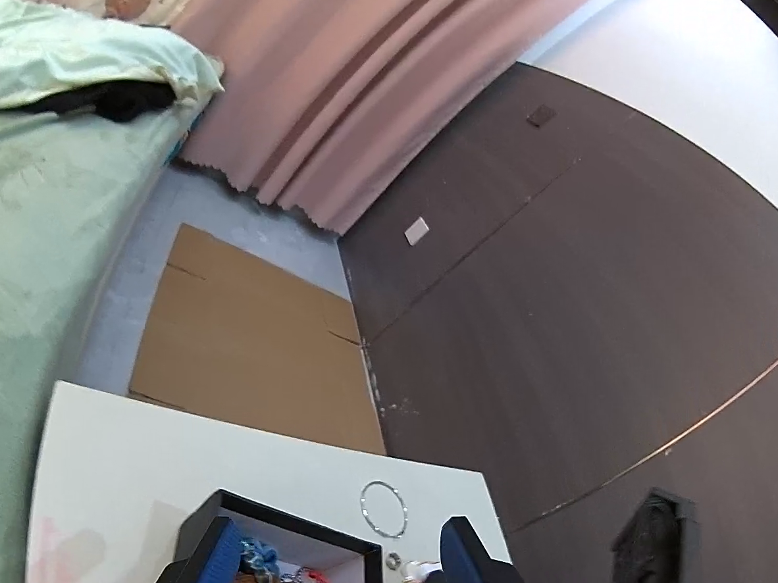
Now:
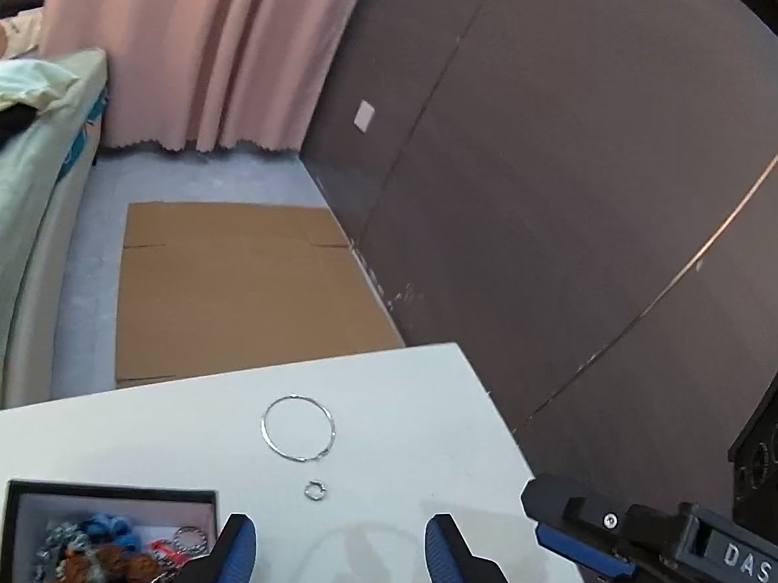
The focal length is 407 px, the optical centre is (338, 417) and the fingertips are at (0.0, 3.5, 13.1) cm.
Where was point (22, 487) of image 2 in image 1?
[228, 501]
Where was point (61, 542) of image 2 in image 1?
[241, 557]
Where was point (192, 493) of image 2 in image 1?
[357, 541]
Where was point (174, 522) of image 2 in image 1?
[300, 561]
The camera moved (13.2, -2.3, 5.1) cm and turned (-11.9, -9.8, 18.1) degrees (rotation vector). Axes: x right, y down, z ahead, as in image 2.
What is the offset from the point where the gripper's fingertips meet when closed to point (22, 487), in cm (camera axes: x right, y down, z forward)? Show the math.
Same point in image 1: (228, 501)
Lens distortion: too large to triangulate
Estimated depth ≈ 14.0 cm
Right of the camera ≈ -14.2 cm
Down from the camera ≈ 3.2 cm
From the fingertips = (right, down, depth) − fingertips = (-14.2, 3.2, 14.0) − (0.0, 3.5, 13.1) = (-14.2, -0.3, 0.9) cm
Between the fingers? no
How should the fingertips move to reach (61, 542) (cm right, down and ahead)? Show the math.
Same point in image 1: (241, 557)
Lens distortion: too large to triangulate
Estimated depth ≈ 16.0 cm
Right of the camera ≈ -13.7 cm
Down from the camera ≈ 6.2 cm
From the fingertips = (right, down, depth) − fingertips = (-13.7, 6.2, 16.0) − (0.0, 3.5, 13.1) = (-13.7, 2.7, 2.9) cm
Between the fingers? no
